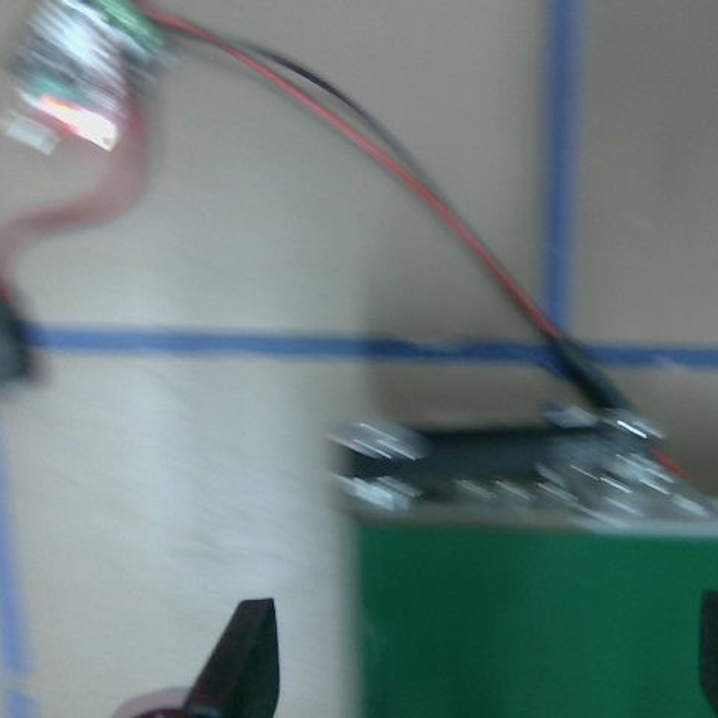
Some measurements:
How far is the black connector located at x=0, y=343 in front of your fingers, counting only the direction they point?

around 11.7 centimetres

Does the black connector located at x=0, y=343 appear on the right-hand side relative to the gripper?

nope

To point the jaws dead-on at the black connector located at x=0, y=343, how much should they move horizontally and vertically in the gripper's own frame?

left by 18.2 centimetres; up by 5.2 centimetres

